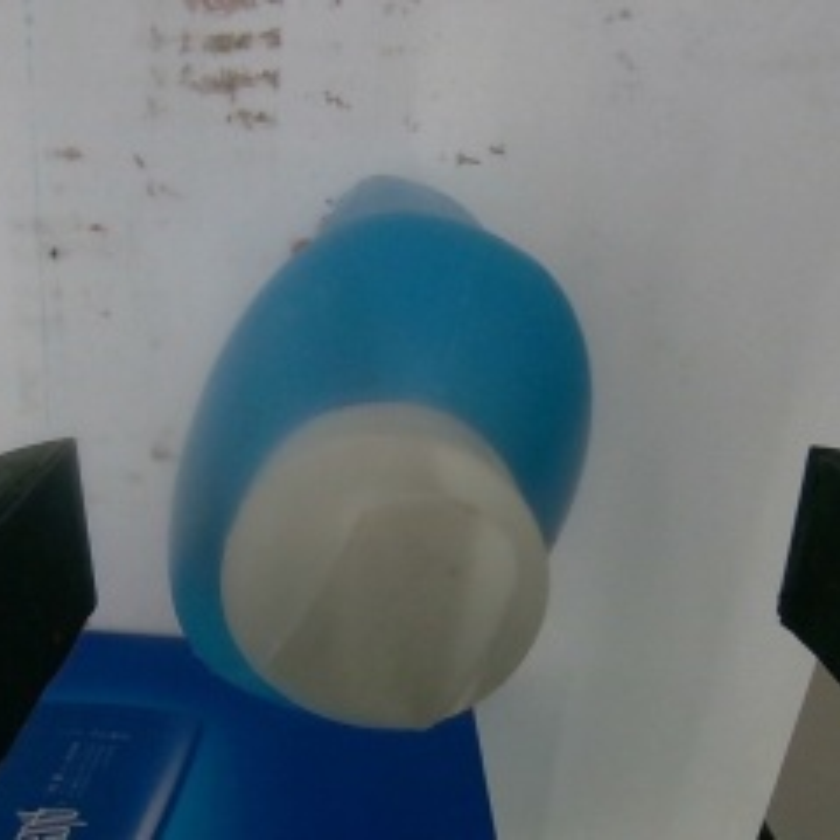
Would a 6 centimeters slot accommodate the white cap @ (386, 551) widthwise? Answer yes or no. Yes.
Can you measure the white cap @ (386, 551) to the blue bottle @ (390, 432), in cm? 1.3
